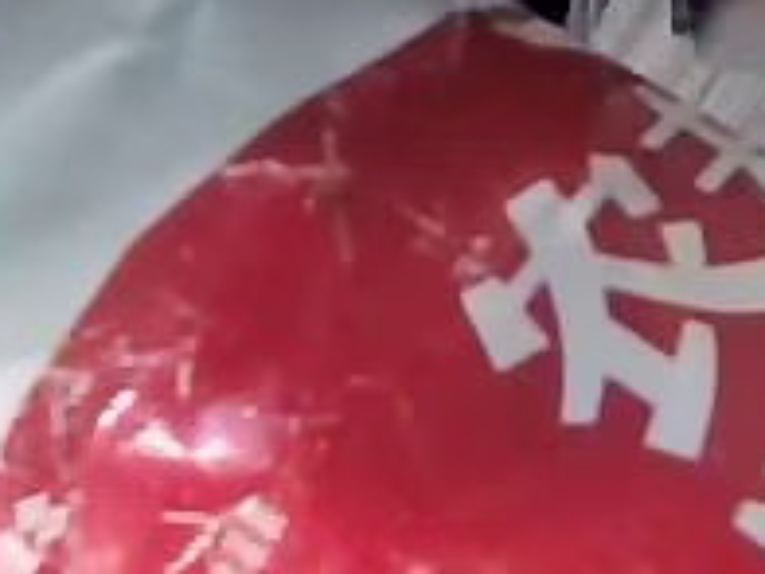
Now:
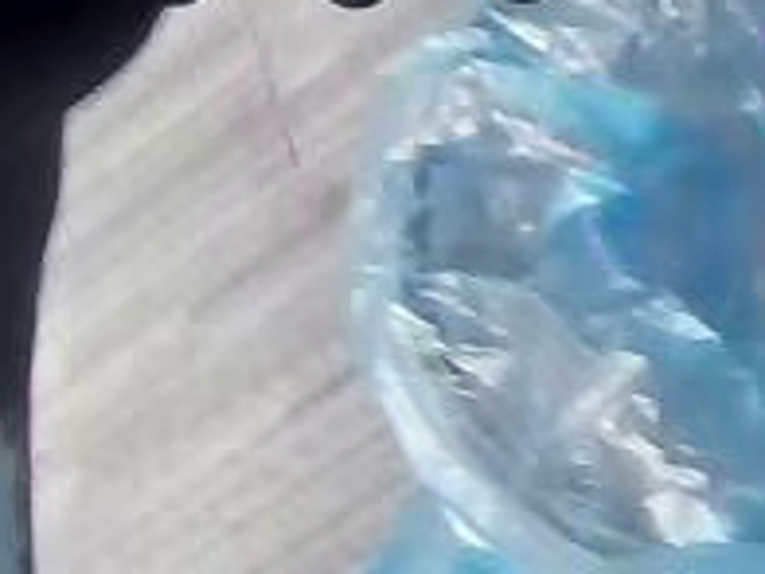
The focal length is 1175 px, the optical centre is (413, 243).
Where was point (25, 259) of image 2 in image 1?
on the gripper
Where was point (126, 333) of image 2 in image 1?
out of view
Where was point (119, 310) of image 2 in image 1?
out of view
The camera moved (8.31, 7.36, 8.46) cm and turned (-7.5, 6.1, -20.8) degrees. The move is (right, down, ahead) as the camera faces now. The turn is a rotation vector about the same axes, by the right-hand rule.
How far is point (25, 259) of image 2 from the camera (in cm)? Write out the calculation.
In image 1: it moves with the camera, so can't triangulate
Depth ≈ 7.6 cm
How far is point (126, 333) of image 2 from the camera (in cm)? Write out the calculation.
In image 1: out of view, so can't triangulate
Depth ≈ 82.7 cm
